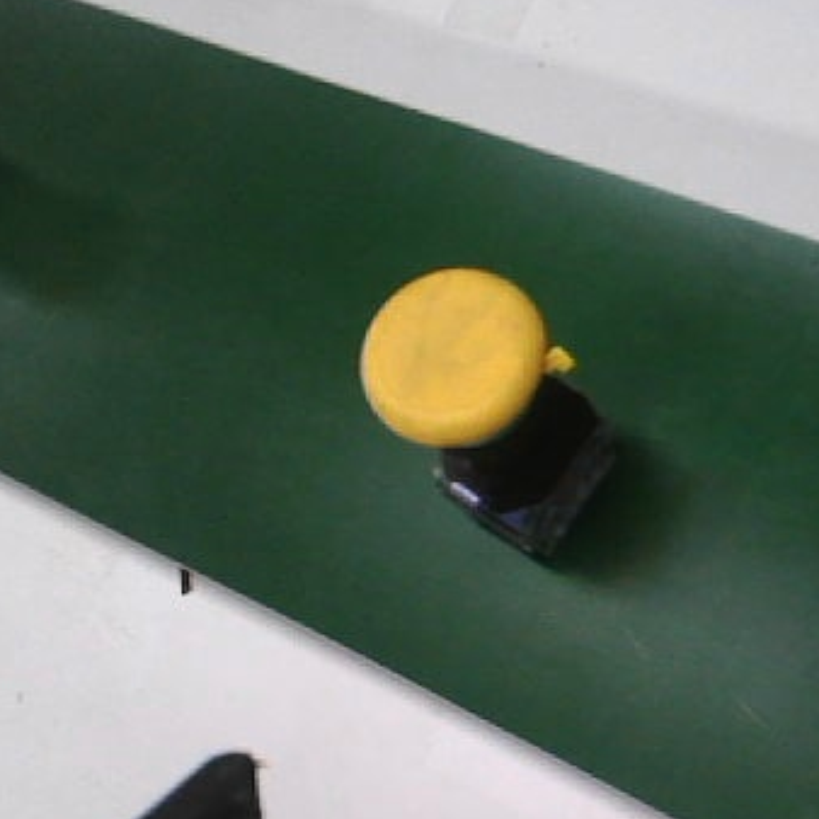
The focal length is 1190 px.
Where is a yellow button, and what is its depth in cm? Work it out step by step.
Location: (454, 362)
Endpoints: (387, 424), (519, 292)
Size in pixels = √((519 − 387)² + (424 − 292)²) = 187 px
True size ≈ 3.6 cm
Distance = focal length × true size ÷ size in pixels = 1190 × 3.6 ÷ 187 = 22.9 cm
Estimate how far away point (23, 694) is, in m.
0.391
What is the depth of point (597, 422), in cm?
28.6
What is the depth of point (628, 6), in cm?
42.9
